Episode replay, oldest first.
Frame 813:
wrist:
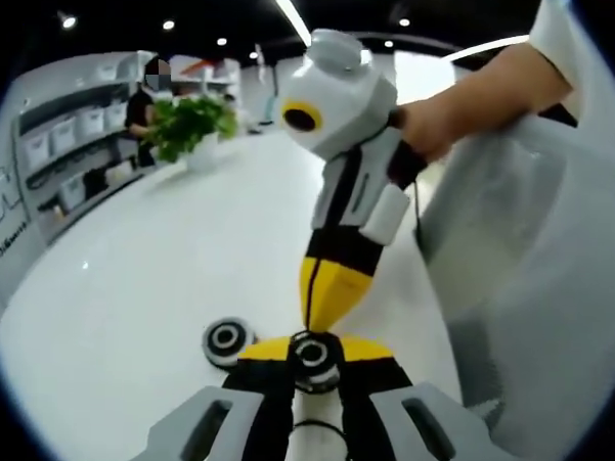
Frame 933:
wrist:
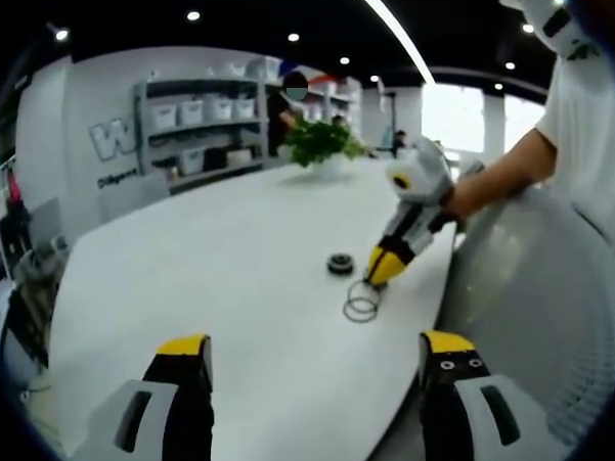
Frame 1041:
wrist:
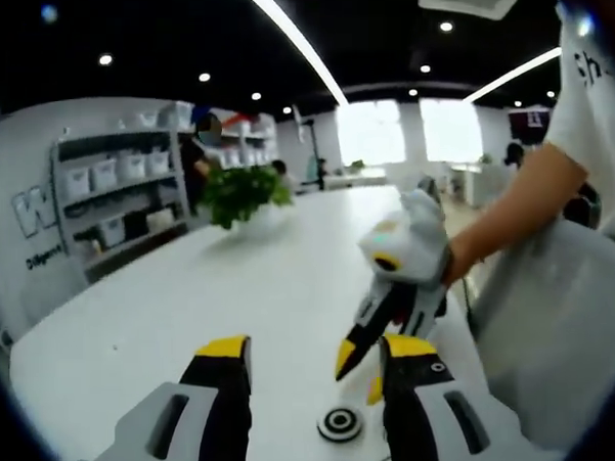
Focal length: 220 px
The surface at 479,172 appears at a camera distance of 114.9 inches.
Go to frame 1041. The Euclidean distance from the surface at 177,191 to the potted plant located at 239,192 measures 95.5 inches.
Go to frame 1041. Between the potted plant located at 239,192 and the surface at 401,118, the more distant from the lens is the surface at 401,118.
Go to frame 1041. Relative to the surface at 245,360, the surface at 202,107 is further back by 111.4 inches.
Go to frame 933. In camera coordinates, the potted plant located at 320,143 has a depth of 35.4 inches.
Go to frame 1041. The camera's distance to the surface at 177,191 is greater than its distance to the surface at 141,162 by 37.3 inches.
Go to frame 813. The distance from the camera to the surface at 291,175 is 19.8 inches.
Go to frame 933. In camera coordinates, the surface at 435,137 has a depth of 160.8 inches.
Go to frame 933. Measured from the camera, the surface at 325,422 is 5.3 inches away.
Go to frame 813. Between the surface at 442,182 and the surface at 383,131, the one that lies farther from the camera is the surface at 442,182.
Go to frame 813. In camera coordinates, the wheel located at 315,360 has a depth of 4.6 inches.
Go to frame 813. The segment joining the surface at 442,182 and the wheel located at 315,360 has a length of 9.6 inches.
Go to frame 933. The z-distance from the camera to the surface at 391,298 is 10.9 inches.
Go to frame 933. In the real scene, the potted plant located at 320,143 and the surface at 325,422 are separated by 37.0 inches, point to point.
